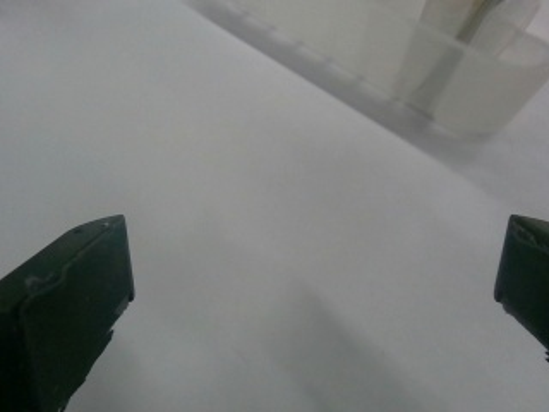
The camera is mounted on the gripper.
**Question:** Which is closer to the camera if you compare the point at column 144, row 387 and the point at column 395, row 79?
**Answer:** point at column 144, row 387

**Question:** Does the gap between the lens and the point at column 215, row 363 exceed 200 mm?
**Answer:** Nope.

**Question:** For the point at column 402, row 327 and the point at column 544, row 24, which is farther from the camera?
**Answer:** point at column 544, row 24

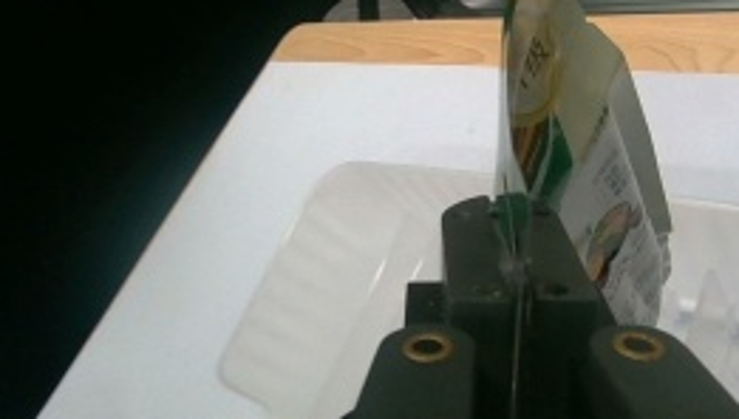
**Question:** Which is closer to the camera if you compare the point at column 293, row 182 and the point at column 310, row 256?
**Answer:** point at column 310, row 256

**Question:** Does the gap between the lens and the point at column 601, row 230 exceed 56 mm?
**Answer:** Yep.

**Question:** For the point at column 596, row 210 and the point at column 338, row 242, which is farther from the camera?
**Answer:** point at column 338, row 242

